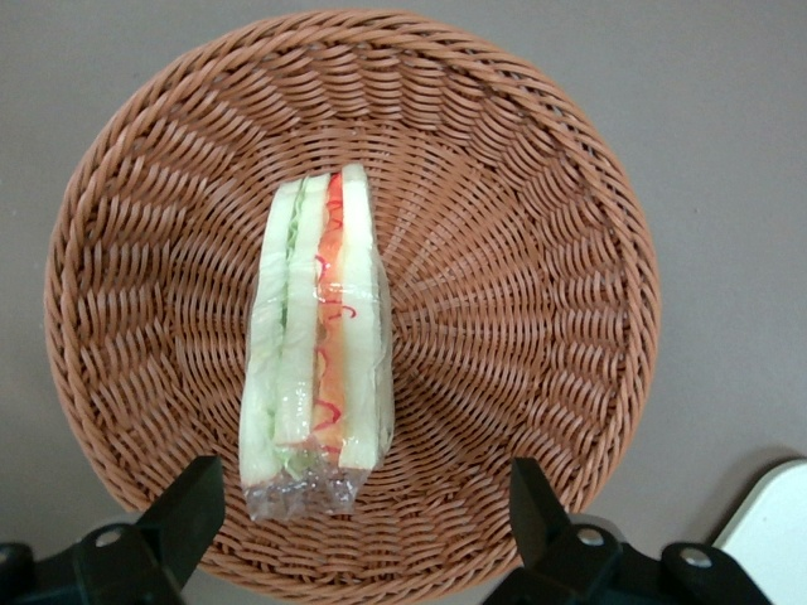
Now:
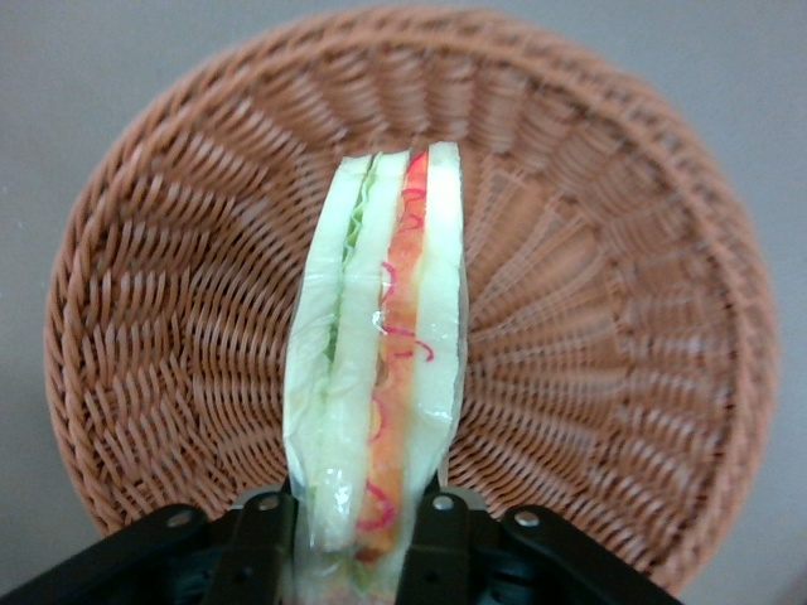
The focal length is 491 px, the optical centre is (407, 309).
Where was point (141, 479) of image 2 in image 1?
[133, 427]
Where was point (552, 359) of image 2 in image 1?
[485, 304]
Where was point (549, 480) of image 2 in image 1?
[492, 414]
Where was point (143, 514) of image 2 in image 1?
[136, 458]
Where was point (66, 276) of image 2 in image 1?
[63, 246]
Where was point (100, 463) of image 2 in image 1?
[96, 411]
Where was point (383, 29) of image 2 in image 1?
[322, 30]
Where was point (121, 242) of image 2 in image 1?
[110, 216]
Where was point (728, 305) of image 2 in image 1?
[616, 243]
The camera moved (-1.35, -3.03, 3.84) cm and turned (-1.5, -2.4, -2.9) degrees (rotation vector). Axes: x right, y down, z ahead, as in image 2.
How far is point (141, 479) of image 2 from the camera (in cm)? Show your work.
In image 1: (133, 427)
Lens distortion: small
Corrected for the turn = (133, 427) rotated by (1.5, 2.4, 2.9) degrees = (156, 398)
Disparity in y = 398 − 479 = -81 px
Pixels from centre = 398 − 309 = 89 px
Depth = (focal length × move down − pixels from centre × move ahead) / disparity = (491 × (-3.03) − 89 × 3.84) / (-81) = (-1487.73 − 341.76) / (-81) = -1829.49 / (-81) = 22.6 cm
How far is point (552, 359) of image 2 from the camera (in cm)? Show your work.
In image 1: (485, 304)
Lens distortion: small
Corrected for the turn = (485, 304) rotated by (1.5, 2.4, 2.9) degrees = (507, 296)
Disparity in y = 296 − 359 = -63 px
Pixels from centre = 296 − 309 = -13 px
Depth = (focal length × move down − pixels from centre × move ahead) / disparity = (491 × (-3.03) − (-13) × 3.84) / (-63) = (-1487.73 − (-49.92)) / (-63) = -1437.81 / (-63) = 22.8 cm
